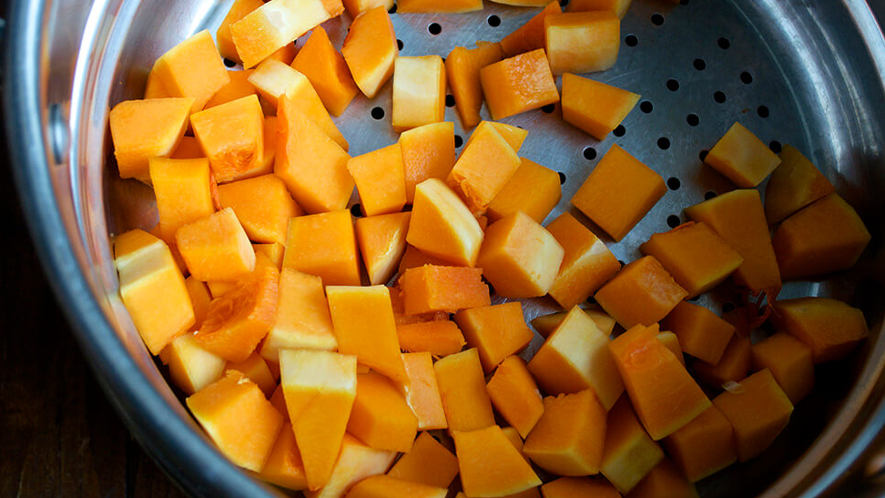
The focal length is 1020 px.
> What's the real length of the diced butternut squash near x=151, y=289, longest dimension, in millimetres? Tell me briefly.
The estimate for the length of the diced butternut squash near x=151, y=289 is 32 mm.
